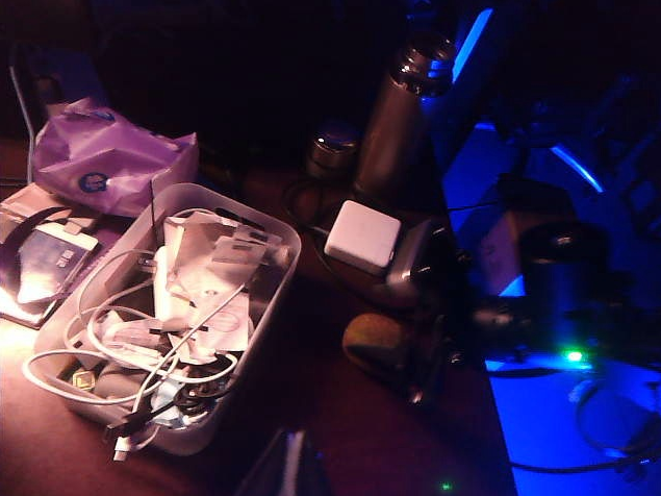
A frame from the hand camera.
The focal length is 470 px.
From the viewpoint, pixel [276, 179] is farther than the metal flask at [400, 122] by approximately 0.093 m.
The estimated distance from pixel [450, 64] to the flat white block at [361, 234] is 0.212 m.
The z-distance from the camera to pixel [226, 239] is 0.422 m.
